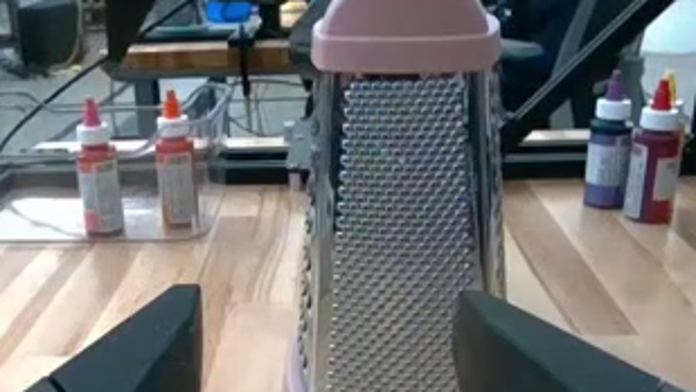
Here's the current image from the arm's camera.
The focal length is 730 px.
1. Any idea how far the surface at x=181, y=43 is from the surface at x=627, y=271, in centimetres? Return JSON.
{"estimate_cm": 157.6}
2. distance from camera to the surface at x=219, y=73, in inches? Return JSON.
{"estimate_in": 73.2}
